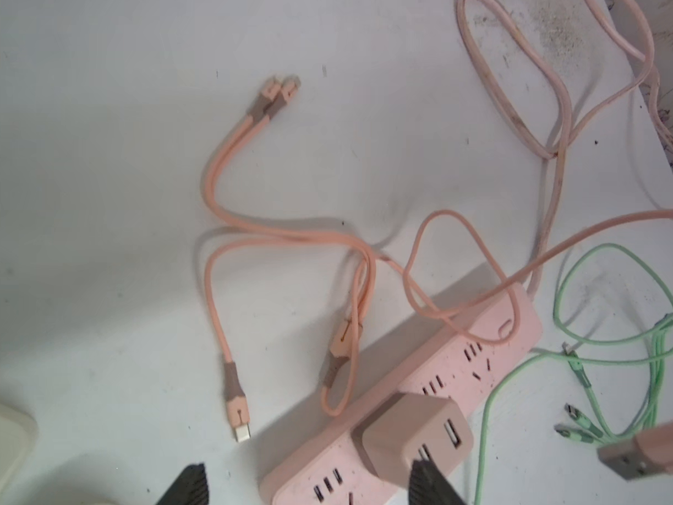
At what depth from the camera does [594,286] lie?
38.4cm

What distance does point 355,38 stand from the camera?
30.2 cm

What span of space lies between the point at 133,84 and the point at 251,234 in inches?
4.10

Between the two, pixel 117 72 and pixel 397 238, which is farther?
pixel 397 238

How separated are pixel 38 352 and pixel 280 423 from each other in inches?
4.95

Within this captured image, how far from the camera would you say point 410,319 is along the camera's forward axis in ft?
0.882

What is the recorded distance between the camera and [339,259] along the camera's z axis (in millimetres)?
251

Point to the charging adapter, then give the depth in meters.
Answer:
[416,440], 0.168 meters

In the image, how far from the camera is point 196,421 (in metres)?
0.187

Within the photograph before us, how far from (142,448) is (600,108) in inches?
20.45

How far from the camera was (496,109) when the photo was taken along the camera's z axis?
37.1cm

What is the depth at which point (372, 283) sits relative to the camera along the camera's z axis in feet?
0.808

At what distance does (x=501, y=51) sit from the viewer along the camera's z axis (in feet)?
1.299

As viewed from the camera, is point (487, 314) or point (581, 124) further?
point (581, 124)

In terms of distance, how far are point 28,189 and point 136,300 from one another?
71 mm

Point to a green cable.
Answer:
(482, 448)

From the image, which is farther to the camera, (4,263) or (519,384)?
(519,384)

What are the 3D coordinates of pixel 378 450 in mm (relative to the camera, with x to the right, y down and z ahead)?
(20, 91, 179)

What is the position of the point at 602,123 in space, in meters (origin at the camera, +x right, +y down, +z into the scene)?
(0.308, -0.139, 0.461)
